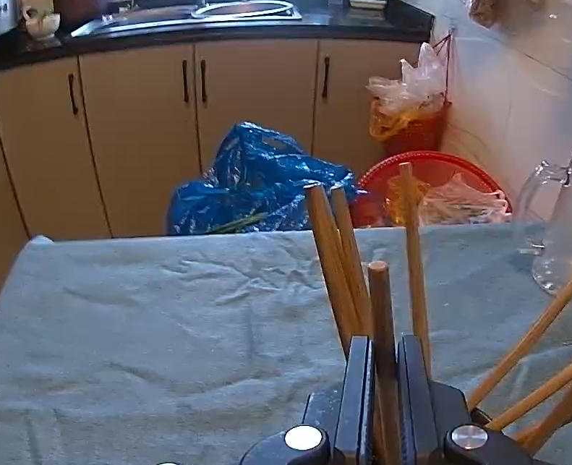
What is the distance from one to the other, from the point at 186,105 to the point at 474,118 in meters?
0.829

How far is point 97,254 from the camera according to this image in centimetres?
47.1

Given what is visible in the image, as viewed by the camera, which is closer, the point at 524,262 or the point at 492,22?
the point at 524,262

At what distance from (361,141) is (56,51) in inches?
40.61

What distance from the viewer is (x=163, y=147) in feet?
4.487

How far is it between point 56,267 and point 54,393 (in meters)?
0.169

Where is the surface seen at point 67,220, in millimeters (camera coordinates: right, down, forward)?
(-810, -42, 1492)

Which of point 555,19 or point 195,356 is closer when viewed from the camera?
point 195,356

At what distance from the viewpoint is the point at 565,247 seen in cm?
39.4

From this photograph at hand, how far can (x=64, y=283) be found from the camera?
0.433 m

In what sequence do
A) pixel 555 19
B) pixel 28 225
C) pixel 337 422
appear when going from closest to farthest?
pixel 337 422, pixel 555 19, pixel 28 225

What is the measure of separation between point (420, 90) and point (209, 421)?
3.242 ft

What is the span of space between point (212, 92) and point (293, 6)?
1.559 feet

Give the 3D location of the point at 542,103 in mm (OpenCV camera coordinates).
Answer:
(479, -252, 720)

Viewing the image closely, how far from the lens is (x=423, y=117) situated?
1.105 meters

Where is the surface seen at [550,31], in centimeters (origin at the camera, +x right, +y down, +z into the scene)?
(47.3, -38.5, 66.0)

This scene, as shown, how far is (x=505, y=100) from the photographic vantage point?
850 millimetres

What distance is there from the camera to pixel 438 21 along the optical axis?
1141 millimetres

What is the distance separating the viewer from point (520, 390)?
32.2cm

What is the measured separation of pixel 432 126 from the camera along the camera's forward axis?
3.746 feet

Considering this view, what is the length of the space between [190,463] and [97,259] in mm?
262

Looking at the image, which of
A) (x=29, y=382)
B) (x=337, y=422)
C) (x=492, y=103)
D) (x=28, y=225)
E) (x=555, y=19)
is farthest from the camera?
(x=28, y=225)

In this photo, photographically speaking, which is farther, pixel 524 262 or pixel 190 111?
pixel 190 111
